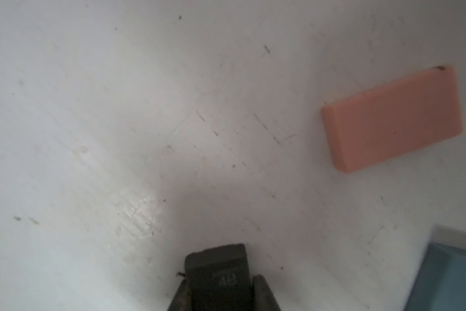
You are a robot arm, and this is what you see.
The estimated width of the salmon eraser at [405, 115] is 2.3 cm.
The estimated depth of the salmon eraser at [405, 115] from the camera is 7.4 cm.
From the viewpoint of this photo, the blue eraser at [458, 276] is 8.2 cm away.
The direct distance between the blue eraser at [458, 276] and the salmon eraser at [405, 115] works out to 6.1 cm.
